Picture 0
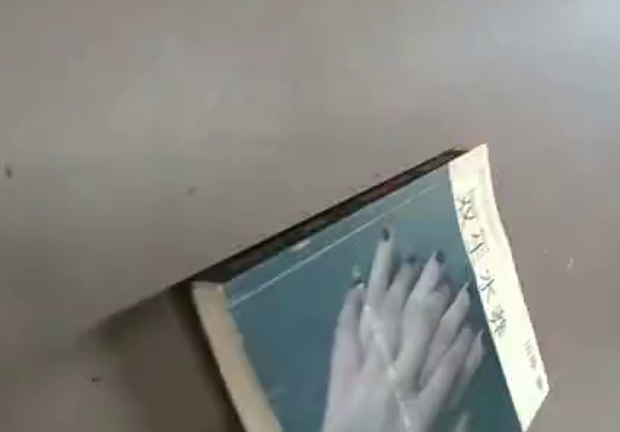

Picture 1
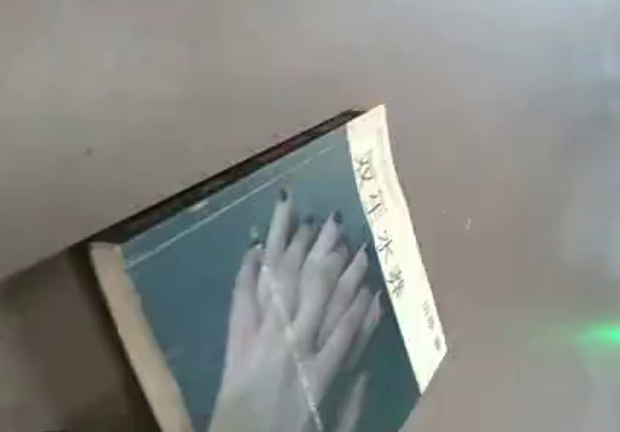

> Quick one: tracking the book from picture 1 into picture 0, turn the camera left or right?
Right
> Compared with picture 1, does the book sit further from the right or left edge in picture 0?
Left
